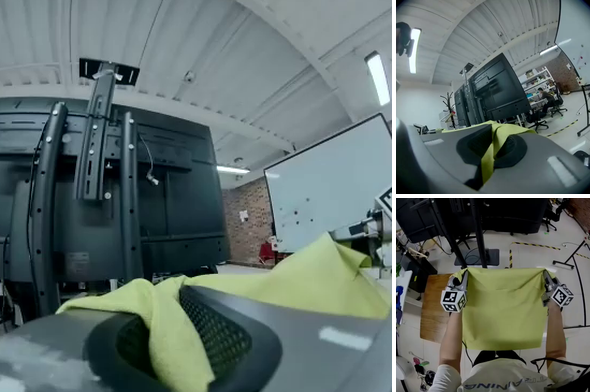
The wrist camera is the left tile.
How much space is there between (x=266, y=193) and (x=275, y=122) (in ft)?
5.79

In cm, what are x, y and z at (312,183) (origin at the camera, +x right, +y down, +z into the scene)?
(99.8, -11.4, 126.9)

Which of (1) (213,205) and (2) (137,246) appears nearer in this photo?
(2) (137,246)

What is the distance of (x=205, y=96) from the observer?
206.4 centimetres

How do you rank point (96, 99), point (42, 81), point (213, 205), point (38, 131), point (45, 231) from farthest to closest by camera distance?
point (42, 81) > point (213, 205) > point (96, 99) > point (38, 131) > point (45, 231)

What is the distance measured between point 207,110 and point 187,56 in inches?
36.05

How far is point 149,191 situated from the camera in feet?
1.78

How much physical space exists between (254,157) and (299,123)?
132.6cm

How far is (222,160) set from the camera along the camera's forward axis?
12.926 feet

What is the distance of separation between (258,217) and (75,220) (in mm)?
4185

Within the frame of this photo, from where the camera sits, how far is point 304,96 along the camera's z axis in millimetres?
2065

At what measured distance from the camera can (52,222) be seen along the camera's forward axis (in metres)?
0.27

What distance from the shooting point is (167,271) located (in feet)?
1.55

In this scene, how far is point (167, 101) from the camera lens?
6.522ft

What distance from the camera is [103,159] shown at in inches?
15.90

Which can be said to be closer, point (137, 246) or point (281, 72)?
point (137, 246)

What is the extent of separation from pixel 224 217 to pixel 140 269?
44.8 cm

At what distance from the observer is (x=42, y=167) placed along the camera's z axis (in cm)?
27.4

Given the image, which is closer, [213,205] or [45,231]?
[45,231]

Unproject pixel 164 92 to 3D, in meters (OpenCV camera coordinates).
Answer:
(-0.366, -1.359, 1.884)

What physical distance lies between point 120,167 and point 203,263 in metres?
0.42

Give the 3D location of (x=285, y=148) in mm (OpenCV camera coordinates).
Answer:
(1909, -1002, 3279)

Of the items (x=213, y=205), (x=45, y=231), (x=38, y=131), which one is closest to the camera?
(x=45, y=231)
